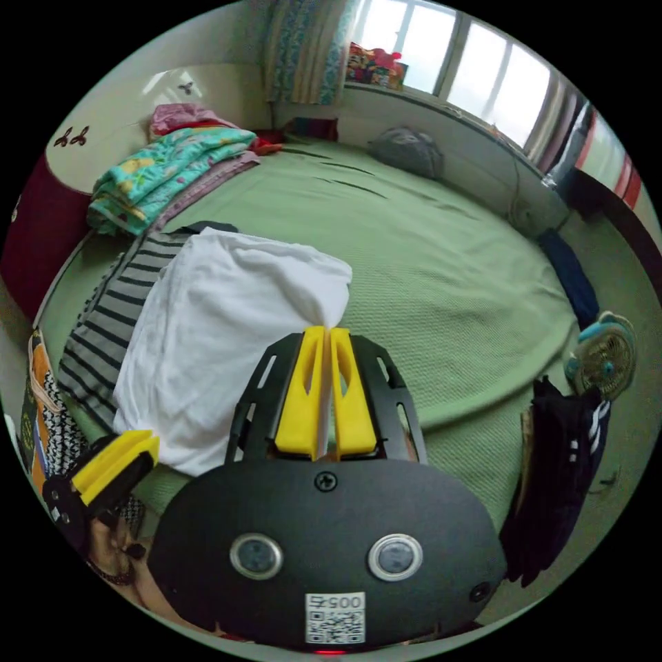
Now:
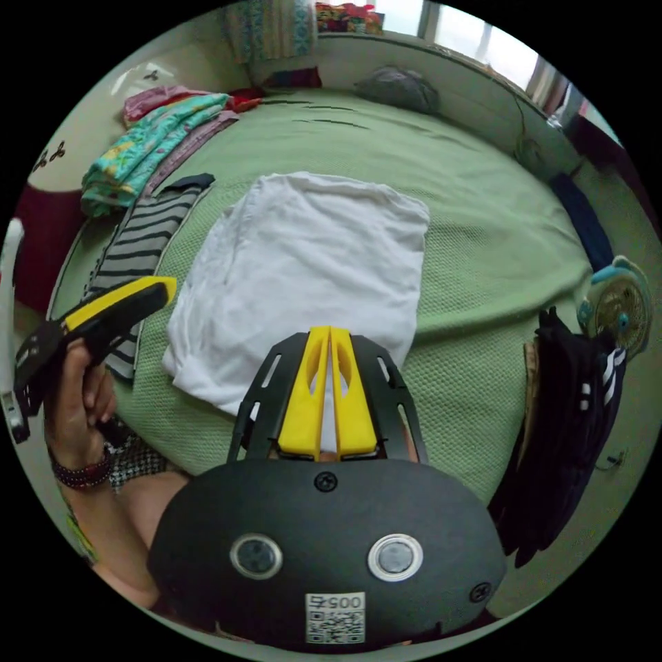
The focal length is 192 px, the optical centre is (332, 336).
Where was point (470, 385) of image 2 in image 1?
[478, 457]
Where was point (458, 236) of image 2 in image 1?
[469, 321]
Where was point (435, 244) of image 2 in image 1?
[448, 329]
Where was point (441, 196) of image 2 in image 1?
[454, 278]
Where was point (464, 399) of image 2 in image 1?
[473, 470]
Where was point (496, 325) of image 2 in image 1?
[499, 402]
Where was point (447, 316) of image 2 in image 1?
[462, 401]
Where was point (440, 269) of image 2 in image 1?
[456, 356]
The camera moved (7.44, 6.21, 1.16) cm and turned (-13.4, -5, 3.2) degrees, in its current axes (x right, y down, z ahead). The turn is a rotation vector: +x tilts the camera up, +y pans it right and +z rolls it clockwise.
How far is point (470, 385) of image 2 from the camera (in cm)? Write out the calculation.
In image 1: (478, 457)
Lens distortion: too large to triangulate
Depth by eye ≈ 23.8 cm
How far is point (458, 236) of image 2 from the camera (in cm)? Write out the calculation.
In image 1: (469, 321)
Lens distortion: too large to triangulate
Depth by eye ≈ 28.8 cm
